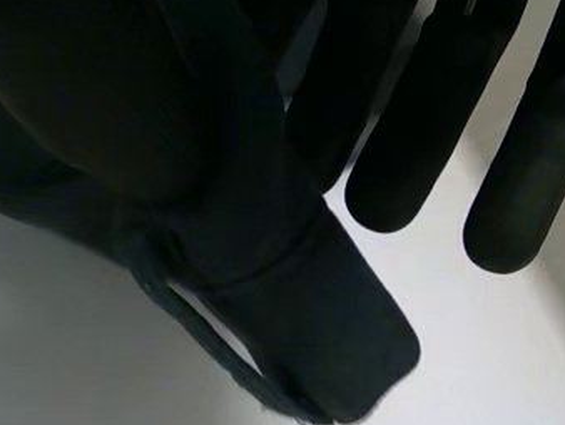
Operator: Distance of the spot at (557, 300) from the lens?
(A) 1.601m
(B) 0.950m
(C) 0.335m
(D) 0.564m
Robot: D
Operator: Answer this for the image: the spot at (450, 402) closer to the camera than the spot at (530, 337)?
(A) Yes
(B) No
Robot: A
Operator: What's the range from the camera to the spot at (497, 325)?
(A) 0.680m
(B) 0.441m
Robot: B
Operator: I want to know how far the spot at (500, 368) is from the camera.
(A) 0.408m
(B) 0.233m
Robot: A
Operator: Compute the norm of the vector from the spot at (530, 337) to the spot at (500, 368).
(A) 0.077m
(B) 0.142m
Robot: A
